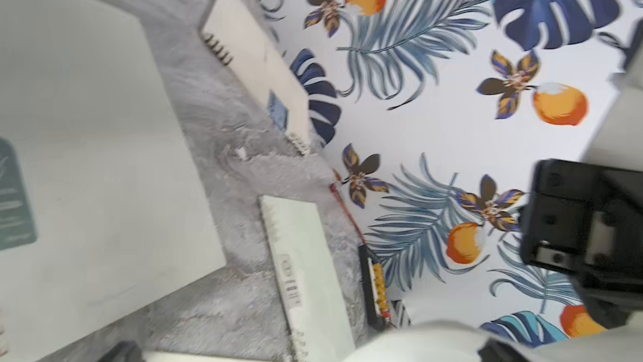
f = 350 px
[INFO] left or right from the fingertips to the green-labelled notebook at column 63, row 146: Left.
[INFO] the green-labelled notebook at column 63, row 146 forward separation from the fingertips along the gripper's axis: 6.8 in.
